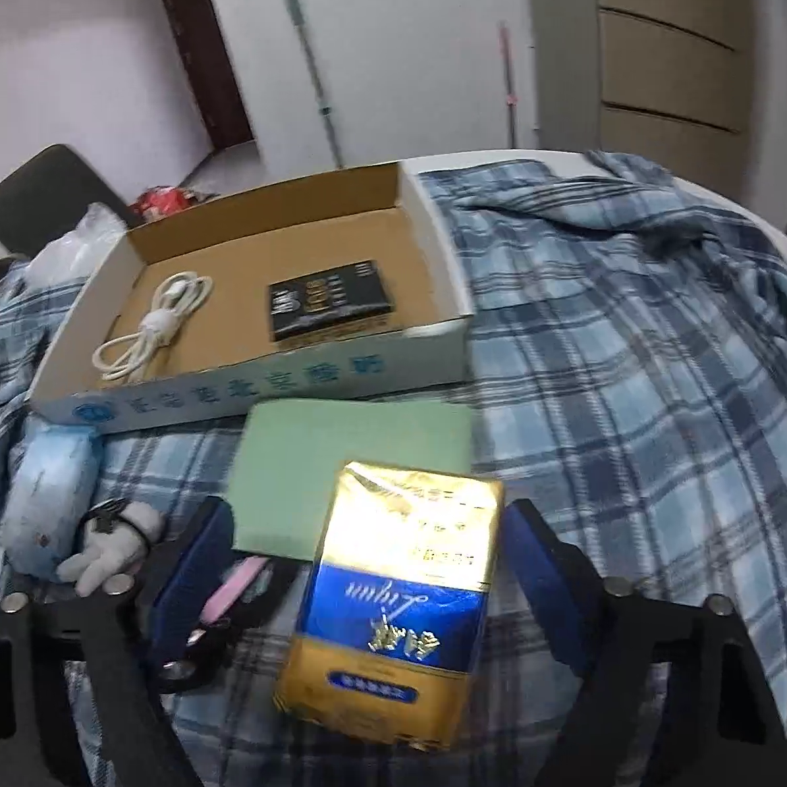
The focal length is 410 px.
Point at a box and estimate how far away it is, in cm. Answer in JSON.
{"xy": [260, 388], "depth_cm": 17.4}
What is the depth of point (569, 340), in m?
0.189
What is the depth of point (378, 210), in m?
0.292
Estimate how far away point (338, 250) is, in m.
0.266
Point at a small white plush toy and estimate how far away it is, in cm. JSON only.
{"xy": [115, 546], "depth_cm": 13.5}
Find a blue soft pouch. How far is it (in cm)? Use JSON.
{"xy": [49, 488], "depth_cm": 15.5}
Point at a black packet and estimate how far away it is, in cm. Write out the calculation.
Position in the image: (329, 305)
Endpoints: (269, 314), (383, 285)
Apparent span = sqrt((383 - 269)**2 + (314 - 285)**2) = 118 px
Real span ~ 6.1 cm
Depth = focal length * real span / apparent span = 410 * 6.1 / 118 = 21.2 cm
